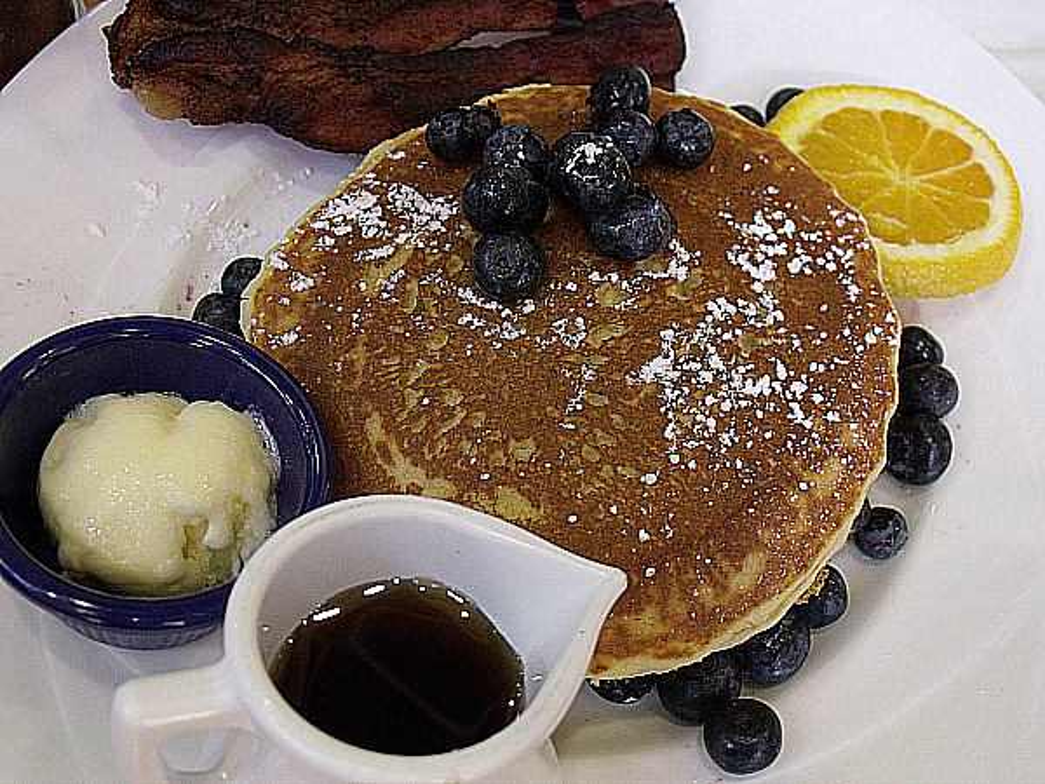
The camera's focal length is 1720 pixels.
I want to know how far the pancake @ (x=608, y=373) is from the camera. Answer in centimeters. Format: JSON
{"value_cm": 35.5}

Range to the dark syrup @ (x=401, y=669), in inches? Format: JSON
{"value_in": 11.5}

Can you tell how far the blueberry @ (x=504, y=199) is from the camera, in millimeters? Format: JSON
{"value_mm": 359}

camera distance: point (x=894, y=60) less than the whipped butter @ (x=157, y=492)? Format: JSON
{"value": false}

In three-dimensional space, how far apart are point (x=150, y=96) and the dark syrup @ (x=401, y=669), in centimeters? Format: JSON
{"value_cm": 17.3}

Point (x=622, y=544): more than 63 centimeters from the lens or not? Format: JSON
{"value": false}

